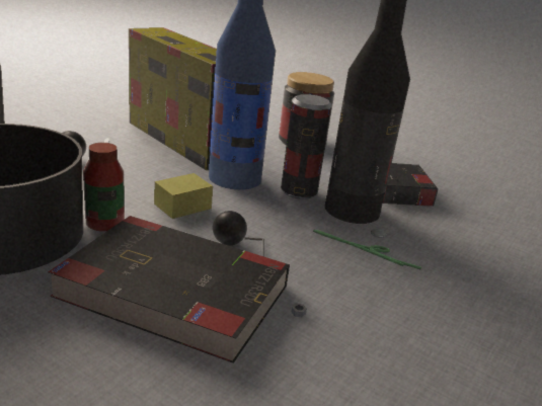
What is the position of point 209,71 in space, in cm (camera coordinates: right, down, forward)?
(-8.3, -17.7, 77.5)

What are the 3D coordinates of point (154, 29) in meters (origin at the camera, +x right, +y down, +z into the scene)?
(-0.184, -0.274, 0.917)

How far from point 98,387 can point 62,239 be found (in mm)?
198

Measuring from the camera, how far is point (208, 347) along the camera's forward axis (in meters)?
0.49

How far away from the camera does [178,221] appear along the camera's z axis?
69.6 cm

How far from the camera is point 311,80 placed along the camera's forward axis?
36.26 inches

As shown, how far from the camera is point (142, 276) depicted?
21.17 inches

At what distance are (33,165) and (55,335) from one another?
26.2 centimetres

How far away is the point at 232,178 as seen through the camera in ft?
2.57

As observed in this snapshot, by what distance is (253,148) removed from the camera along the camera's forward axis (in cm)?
77.1

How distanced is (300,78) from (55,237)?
0.49 meters

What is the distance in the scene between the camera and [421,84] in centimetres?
146.1

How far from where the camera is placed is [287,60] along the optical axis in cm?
152.8

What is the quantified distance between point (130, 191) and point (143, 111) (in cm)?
22.4

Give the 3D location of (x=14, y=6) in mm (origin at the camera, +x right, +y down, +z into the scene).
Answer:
(-762, -584, 1739)

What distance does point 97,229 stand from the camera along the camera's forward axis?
65.5 cm
